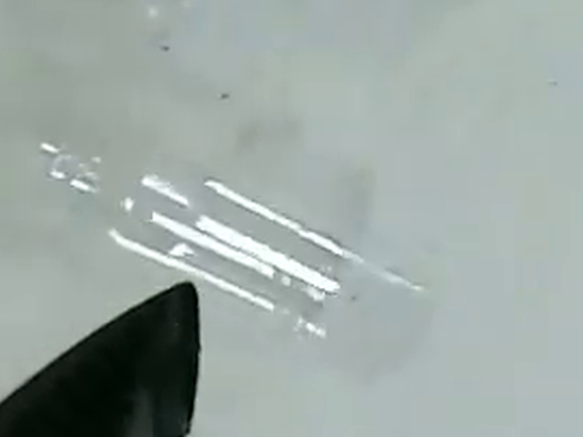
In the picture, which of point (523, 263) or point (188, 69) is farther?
point (523, 263)

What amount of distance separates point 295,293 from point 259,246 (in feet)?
0.068

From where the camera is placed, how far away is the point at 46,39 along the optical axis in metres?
0.234

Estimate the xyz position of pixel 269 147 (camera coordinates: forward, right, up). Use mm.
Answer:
(269, -6, 20)

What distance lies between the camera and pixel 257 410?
0.292m

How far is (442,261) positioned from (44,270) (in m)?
0.126

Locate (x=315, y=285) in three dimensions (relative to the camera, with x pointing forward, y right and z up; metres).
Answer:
(0.288, 0.007, -0.020)

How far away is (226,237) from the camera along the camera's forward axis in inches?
10.65

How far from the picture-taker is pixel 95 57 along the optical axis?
24.0 centimetres

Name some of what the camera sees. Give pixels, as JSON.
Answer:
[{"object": "clear bottle", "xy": [242, 252]}]

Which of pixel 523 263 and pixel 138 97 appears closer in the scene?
pixel 138 97

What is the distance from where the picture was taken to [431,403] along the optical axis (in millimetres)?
322

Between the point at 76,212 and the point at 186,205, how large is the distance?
0.098 feet

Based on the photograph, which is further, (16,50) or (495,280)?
(495,280)

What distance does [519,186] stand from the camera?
1.028ft

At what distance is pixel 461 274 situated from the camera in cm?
31.3

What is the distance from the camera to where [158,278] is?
0.265m

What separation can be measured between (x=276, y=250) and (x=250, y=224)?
1.2cm
